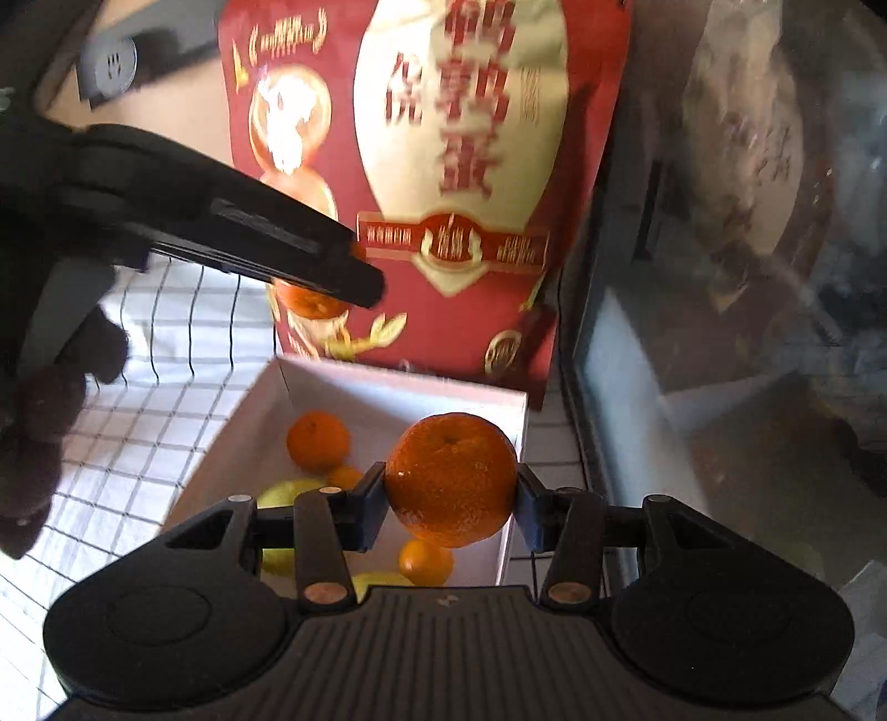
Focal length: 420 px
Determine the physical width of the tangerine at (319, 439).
0.046 m
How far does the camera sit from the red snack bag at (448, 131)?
0.198 m
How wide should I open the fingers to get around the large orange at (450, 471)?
0.039 m
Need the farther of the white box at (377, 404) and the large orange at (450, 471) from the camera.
the white box
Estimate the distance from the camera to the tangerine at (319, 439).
0.283 m
